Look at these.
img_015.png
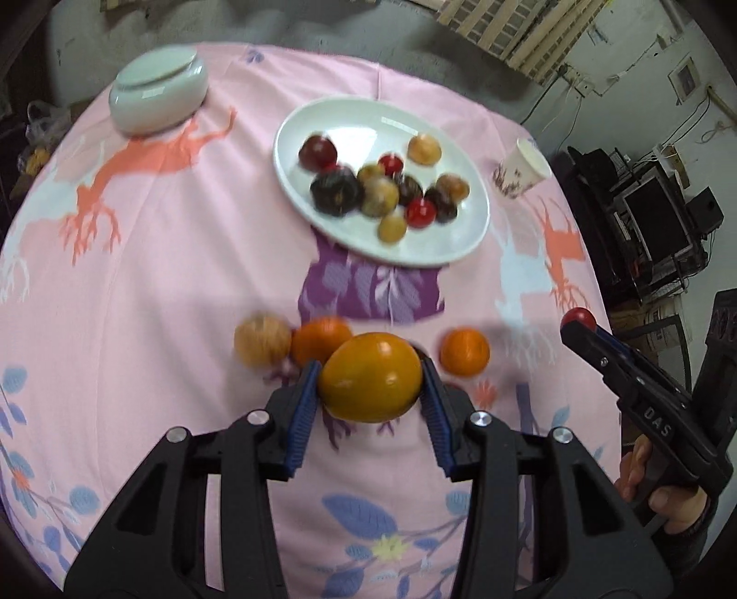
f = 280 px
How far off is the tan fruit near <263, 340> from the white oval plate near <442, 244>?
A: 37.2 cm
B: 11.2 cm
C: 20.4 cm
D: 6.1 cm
C
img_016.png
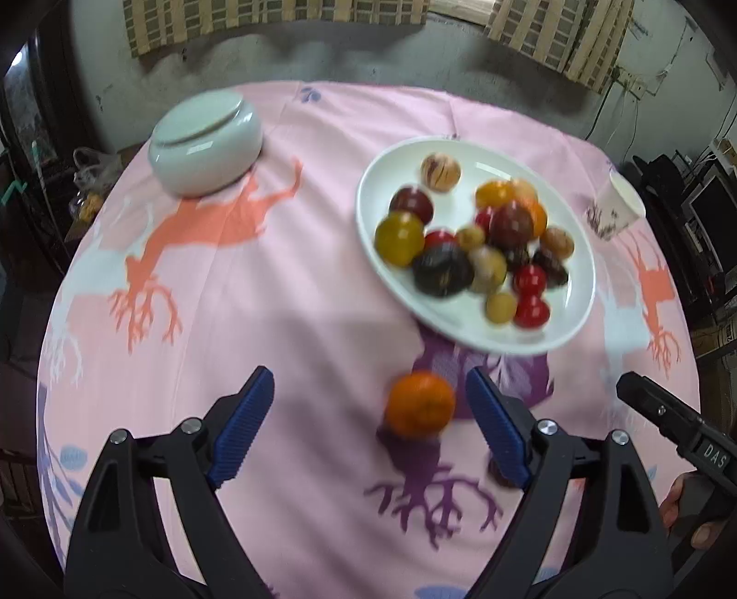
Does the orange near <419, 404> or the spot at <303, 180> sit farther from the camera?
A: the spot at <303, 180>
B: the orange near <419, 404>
A
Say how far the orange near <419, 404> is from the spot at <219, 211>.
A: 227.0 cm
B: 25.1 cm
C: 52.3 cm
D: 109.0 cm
B
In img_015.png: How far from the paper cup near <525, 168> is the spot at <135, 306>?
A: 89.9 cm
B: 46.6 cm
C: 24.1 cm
B
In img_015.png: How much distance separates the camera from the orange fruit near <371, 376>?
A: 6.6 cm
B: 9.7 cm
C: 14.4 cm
B
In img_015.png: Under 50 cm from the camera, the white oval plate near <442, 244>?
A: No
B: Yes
B
